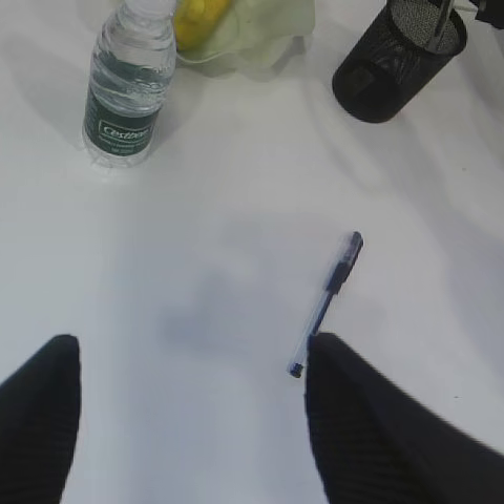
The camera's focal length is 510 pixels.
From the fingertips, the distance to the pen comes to 36.0 cm.
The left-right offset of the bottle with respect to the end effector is 3.6 cm to the left.
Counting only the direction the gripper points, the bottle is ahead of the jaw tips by 25.3 cm.
